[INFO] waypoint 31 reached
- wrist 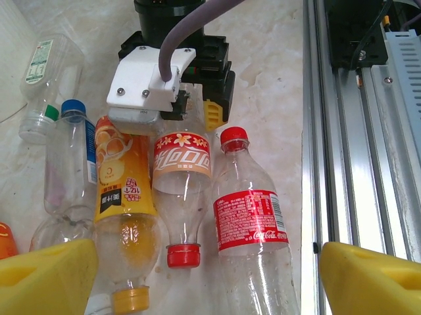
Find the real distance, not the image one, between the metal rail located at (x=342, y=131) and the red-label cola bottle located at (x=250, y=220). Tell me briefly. Around 18.1 cm.
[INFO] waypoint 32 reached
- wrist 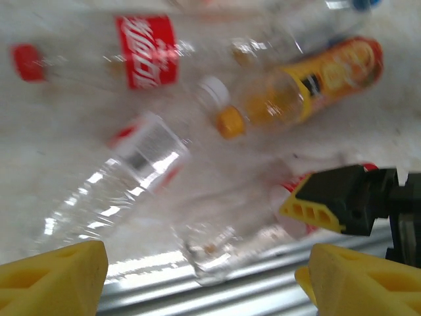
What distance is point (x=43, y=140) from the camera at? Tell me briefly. About 24.3 cm.
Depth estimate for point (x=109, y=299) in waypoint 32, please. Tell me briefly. 25.7 cm from the camera.
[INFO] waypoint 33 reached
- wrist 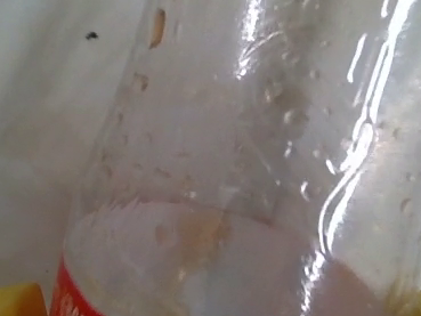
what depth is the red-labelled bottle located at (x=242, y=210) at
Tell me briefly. Roughly 10.6 cm.
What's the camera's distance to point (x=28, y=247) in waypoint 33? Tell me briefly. About 11.7 cm.
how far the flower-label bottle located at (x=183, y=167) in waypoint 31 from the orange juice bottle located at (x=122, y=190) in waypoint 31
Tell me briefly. Estimated: 6.1 cm.
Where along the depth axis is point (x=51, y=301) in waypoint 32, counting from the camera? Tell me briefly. Estimated at 6.3 cm.
